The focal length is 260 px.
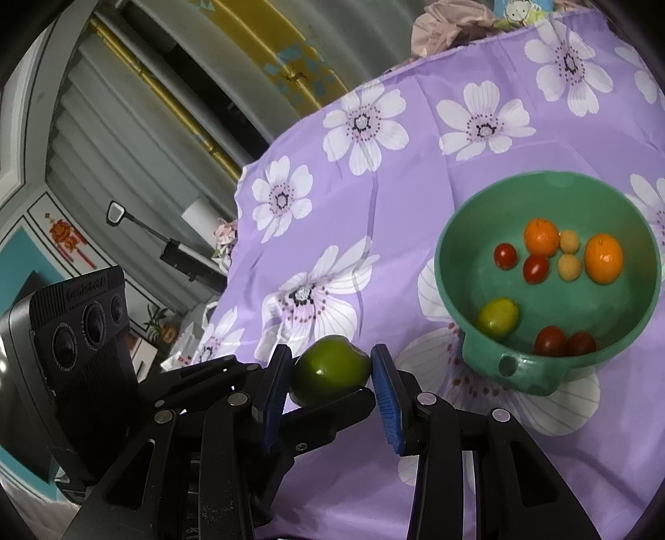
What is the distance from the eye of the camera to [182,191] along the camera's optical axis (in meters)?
1.26

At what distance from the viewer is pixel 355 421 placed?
10.1cm

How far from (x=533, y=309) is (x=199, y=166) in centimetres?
148.0

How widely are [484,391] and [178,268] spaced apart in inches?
62.34

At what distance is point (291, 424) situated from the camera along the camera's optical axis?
0.283 ft

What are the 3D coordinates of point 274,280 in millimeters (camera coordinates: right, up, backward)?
(-120, 11, -536)

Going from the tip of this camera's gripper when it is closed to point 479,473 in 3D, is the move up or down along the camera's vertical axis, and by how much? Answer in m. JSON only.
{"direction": "down", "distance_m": 0.022}

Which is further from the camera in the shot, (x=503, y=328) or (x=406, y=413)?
(x=503, y=328)

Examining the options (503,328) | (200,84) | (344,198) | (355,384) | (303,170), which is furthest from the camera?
(200,84)

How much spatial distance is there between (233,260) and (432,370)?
0.72 metres

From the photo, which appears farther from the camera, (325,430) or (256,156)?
(256,156)

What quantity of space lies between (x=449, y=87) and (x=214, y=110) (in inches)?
43.29

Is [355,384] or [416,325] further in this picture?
[416,325]

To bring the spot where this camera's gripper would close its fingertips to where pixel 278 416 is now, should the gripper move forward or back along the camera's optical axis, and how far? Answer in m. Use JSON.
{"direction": "back", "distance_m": 0.048}

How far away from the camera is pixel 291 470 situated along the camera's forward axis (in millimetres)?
218

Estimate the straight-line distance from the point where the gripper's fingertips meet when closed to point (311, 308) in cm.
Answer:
25.1

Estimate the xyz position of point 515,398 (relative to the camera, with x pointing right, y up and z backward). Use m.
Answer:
(0.144, -0.089, -0.147)

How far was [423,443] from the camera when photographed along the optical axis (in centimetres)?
6.4

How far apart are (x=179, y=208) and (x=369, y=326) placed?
1547mm

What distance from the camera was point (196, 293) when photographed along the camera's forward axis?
2025 millimetres

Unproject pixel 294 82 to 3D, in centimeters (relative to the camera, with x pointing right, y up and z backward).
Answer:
(-14.9, 81.6, -78.4)

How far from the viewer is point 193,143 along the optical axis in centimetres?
106.6

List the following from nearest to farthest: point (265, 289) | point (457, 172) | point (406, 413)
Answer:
point (406, 413), point (457, 172), point (265, 289)

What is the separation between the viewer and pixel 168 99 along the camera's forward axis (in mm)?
817

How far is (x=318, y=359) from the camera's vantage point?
108 mm

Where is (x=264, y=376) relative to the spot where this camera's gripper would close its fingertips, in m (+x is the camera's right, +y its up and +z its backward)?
(-0.027, 0.001, 0.036)

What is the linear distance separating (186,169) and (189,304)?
1446 millimetres
